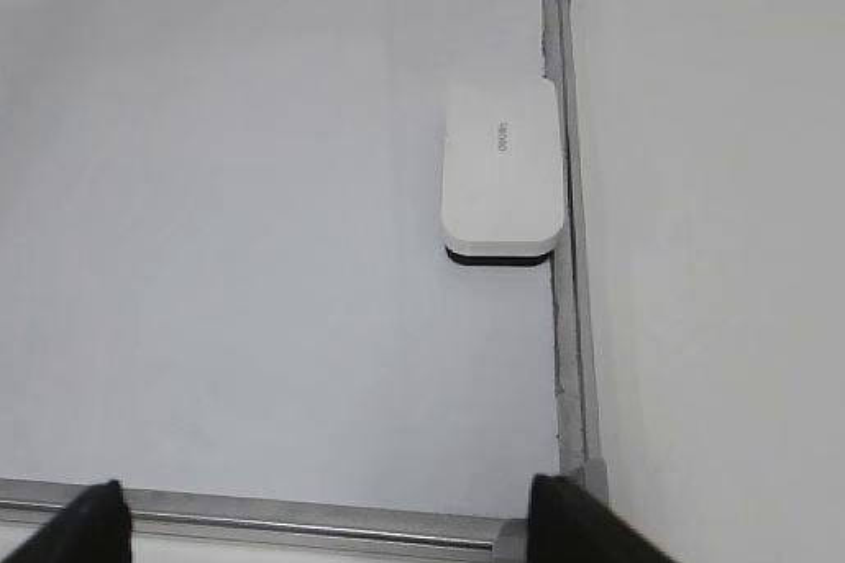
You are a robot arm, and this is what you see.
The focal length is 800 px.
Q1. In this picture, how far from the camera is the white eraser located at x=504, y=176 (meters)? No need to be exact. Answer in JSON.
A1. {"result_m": 0.43}

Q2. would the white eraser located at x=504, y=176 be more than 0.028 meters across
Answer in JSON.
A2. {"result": true}

